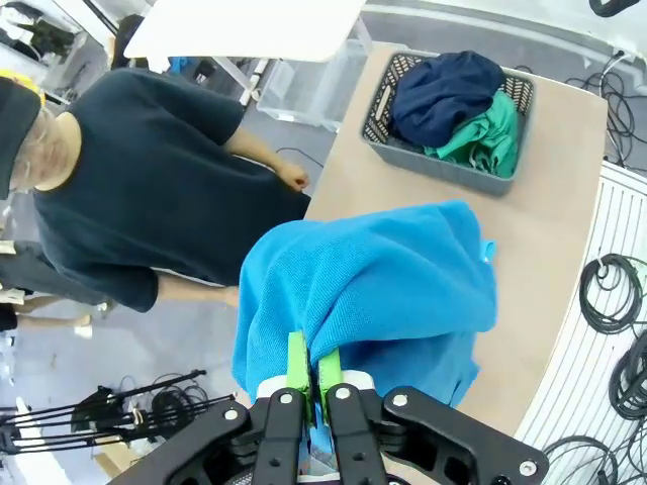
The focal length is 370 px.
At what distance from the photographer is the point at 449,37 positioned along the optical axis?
171.2cm

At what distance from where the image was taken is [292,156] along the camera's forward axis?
1959 millimetres

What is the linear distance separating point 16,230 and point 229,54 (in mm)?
4417

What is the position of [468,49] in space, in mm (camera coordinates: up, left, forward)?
(1052, -781, 1657)

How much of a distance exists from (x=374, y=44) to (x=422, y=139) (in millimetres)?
871

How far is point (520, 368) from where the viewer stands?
1.963 ft

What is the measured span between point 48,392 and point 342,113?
3679 millimetres

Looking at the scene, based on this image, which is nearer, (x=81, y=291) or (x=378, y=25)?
(x=378, y=25)

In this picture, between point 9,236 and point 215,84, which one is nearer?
point 215,84

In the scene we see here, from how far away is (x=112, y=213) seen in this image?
606mm

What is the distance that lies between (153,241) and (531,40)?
1.997 m

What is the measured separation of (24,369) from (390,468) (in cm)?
434.4

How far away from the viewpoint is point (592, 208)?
23.03 inches

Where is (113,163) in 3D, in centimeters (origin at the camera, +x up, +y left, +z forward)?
(14.9, 38.2, 58.0)

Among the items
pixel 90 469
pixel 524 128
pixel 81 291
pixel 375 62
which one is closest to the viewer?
pixel 524 128

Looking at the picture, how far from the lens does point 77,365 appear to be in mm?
2492

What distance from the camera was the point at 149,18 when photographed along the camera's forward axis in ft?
4.454

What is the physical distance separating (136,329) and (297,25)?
2120 millimetres

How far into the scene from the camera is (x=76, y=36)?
387.3 centimetres

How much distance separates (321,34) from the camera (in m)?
0.920

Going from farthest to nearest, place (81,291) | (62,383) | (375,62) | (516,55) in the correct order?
(62,383) > (81,291) > (516,55) > (375,62)

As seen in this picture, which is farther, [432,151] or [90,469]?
[90,469]

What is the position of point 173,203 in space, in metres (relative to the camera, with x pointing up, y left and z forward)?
(0.083, 0.300, 0.690)
